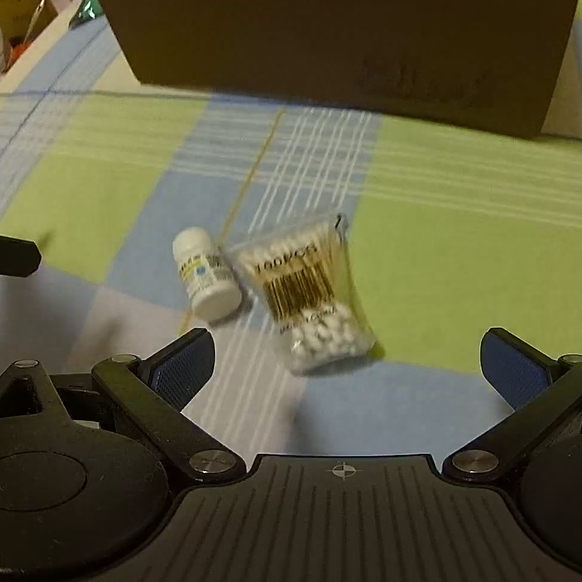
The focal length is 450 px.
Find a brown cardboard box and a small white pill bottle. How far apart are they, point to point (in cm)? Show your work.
Brown cardboard box: at (344, 38), depth ≈ 26.2 cm
Small white pill bottle: at (203, 281), depth ≈ 21.7 cm
Offset across the image ≈ 16.1 cm
Depth offset = 26.2 - 21.7 = 4.5 cm
Total distance = sqrt(offset across the image^2 + depth offset^2) = sqrt(16.1^2 + 4.5^2) = 16.7 cm
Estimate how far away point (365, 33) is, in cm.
25.4
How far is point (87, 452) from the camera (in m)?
0.05
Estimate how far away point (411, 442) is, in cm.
18.8
